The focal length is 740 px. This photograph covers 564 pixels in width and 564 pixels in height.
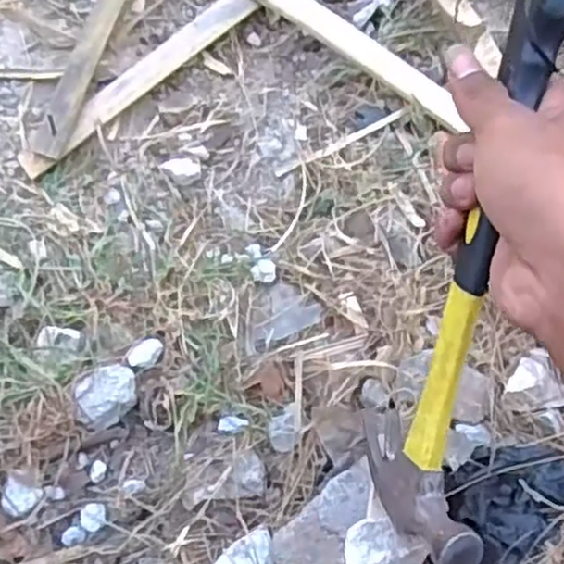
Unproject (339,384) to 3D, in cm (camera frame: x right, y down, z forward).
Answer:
(3.4, 6.1, 43.7)

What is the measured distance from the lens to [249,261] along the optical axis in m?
0.470

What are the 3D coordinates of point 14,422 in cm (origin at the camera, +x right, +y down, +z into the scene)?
(-15.7, 8.3, 44.5)

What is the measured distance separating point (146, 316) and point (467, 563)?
0.237 meters

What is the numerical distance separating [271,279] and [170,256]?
0.064m

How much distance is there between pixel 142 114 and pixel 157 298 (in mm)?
133

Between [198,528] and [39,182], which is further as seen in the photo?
[39,182]

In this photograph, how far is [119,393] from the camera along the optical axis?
0.444 meters

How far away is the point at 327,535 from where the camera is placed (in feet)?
1.350

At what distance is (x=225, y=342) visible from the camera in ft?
1.478

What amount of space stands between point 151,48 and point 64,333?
20.1 centimetres

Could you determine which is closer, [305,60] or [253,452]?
[253,452]

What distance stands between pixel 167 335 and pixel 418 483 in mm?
179

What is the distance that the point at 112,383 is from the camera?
0.446 meters

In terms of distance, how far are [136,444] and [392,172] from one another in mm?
232

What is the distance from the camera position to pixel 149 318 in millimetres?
458

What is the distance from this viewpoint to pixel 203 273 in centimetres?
46.2

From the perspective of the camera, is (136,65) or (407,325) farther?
(136,65)

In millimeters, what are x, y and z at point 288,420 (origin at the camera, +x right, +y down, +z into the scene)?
(4, 82, 435)

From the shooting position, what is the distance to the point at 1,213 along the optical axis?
484mm

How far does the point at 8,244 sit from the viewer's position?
47.6cm
